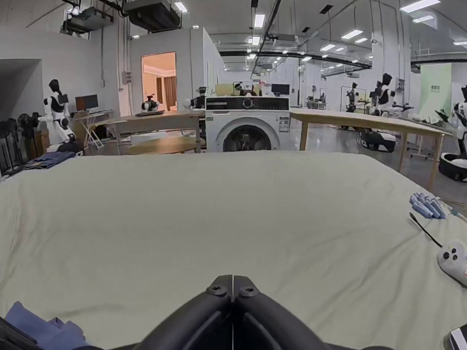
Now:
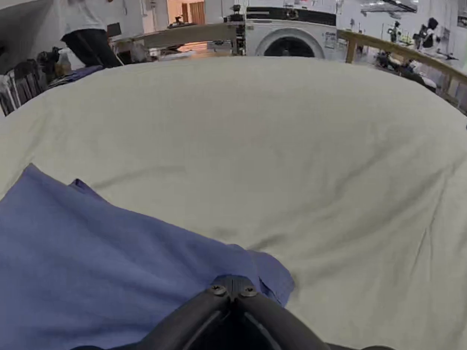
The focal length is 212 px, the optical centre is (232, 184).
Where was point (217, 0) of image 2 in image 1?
[187, 76]
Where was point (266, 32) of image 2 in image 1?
[225, 122]
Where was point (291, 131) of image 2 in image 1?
[211, 269]
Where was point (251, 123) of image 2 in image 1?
[182, 260]
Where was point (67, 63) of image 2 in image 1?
[45, 131]
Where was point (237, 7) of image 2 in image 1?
[203, 89]
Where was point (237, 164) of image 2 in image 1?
[163, 306]
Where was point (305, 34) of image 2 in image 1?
[261, 121]
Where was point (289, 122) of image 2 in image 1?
[212, 257]
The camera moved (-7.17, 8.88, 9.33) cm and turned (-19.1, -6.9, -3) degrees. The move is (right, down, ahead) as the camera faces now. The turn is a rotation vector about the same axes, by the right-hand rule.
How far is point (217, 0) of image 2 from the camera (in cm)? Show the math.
Match in image 1: (187, 76)
Lens distortion: too large to triangulate
Depth by eye ≈ 432.9 cm
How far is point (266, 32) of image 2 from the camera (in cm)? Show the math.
Match in image 1: (225, 122)
Lens distortion: too large to triangulate
Depth by eye ≈ 109.3 cm
